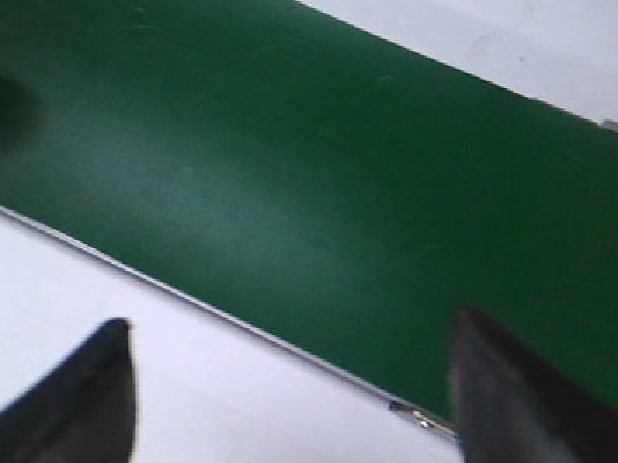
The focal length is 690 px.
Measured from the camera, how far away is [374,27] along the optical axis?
15.71 inches

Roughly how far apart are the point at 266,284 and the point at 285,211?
0.108ft

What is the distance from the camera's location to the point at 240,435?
0.350 meters

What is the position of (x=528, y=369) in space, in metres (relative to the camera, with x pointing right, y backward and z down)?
(0.029, -0.093, 0.018)

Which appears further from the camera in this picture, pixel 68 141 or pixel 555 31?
pixel 555 31

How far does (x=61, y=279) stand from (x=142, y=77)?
0.122 metres

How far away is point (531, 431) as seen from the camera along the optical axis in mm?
87

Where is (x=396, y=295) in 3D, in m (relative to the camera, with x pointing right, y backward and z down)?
(0.037, -0.297, 0.027)

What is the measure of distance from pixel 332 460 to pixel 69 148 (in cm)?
19.5

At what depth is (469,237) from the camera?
0.303m

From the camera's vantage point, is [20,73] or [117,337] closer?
[117,337]

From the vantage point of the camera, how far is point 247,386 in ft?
1.166

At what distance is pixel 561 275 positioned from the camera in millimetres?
301

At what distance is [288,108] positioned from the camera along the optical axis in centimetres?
31.2

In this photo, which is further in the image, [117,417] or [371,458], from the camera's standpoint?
[371,458]

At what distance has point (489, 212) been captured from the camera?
0.306 m

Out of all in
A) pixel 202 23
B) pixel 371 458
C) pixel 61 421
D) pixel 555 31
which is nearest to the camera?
pixel 61 421

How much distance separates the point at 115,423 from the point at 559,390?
0.061m

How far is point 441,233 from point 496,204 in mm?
28

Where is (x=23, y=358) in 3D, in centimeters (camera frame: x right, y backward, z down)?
(-14.6, -35.6, 6.4)

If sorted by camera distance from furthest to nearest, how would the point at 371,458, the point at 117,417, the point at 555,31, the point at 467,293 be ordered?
the point at 555,31 > the point at 371,458 > the point at 467,293 > the point at 117,417

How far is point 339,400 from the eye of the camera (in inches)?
14.01

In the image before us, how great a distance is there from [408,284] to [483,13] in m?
0.193
